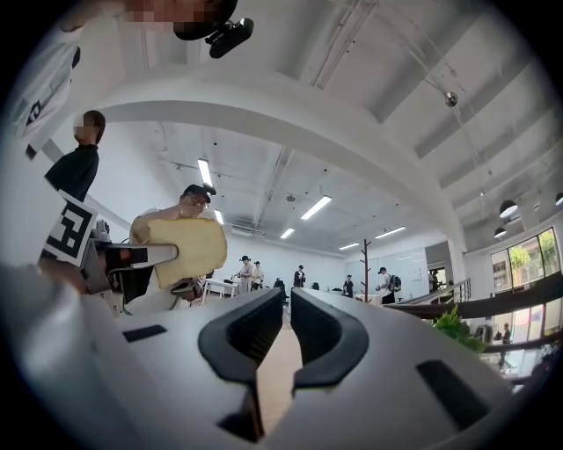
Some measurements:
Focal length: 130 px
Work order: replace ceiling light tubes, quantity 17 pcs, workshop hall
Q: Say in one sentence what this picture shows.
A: A gripper with black jaws points into a bright, open room where several people are standing or working, with a large pale yellow object shaped like a slice of bread on the left.
Q: Now find how far point <318, 185> is from the bread @ <180, 249>. Measure in m.
A: 3.69 meters
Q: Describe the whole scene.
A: The black jaws of a gripper are at the bottom centre of a wide, round-edged view of a white room with ceiling lights. On the left are people, a black-and-white square marker and a pale yellow, bread-shaped object, while more people stand farther back. On the right there are windows, a green plant and a dark railing.
Q: Which is closer: point <361, 287>, point <294, 166>?
A: point <294, 166>
Q: Need the camera-distance difference: point <318, 185> minus the bread @ <180, 249>. Measure in m.
A: 3.36 meters
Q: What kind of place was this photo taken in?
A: It was taken in a large indoor room with white walls and a high white ceiling.
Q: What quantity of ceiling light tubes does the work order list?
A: 17 pcs
